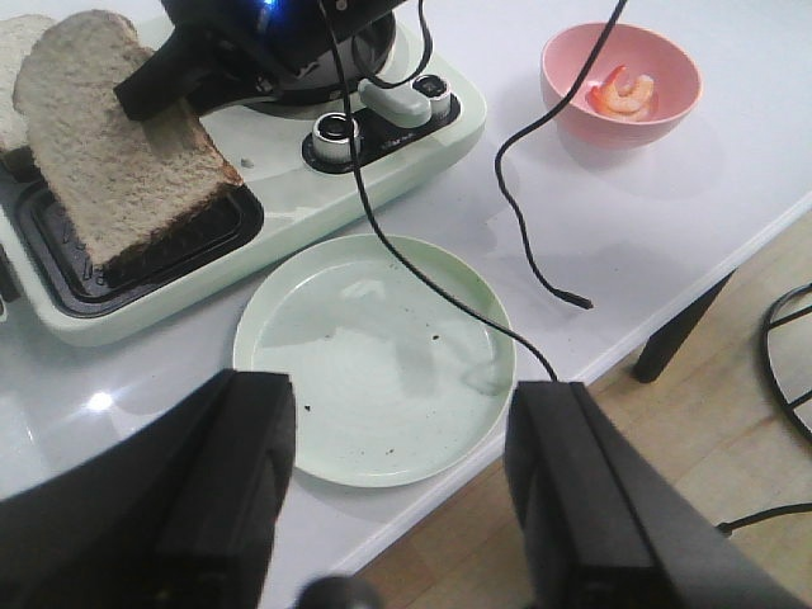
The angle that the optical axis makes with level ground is 59 deg.
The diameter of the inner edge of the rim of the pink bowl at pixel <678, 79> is 12.8 centimeters.
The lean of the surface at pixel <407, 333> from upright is 89 deg.
